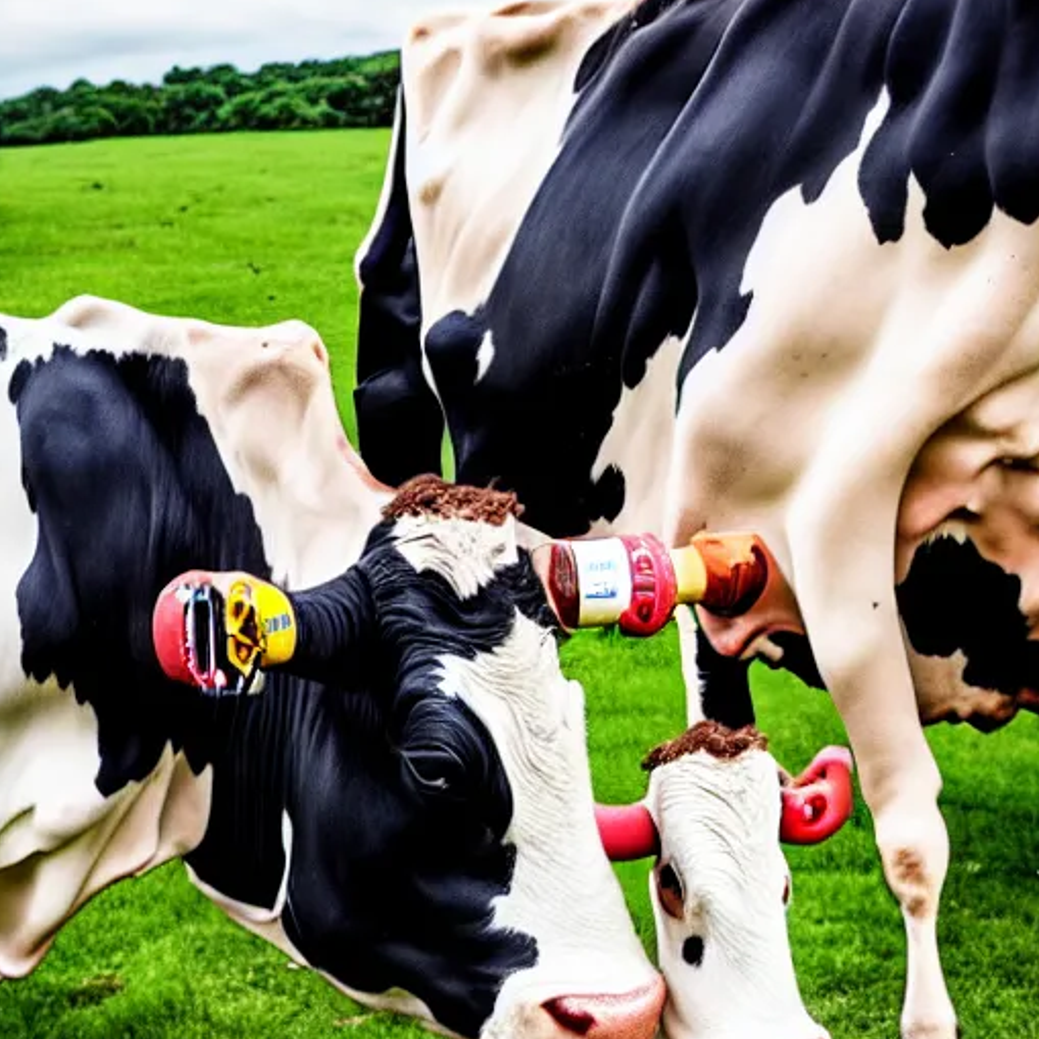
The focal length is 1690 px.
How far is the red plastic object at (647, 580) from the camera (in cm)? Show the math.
Opposite edges: (650, 536), (645, 638)
Real span ≈ 18.1 cm
Apparent span = √((650 - 645)² + (638 - 536)²) = 102 px
Depth = focal length × real span / apparent span = 1690 × 18.1 / 102 = 299.9 cm
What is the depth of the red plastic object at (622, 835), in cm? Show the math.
Opposite edges: (598, 833), (658, 833)
Real span ≈ 10.8 cm
Apparent span = 658 - 598 = 60 px
Depth = focal length × real span / apparent span = 1690 × 10.8 / 60 = 304.2 cm
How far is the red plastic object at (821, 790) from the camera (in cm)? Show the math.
Opposite edges: (820, 750), (820, 843)
Real span ≈ 17.2 cm
Apparent span = 843 - 750 = 93 px
Depth = focal length × real span / apparent span = 1690 × 17.2 / 93 = 312.6 cm
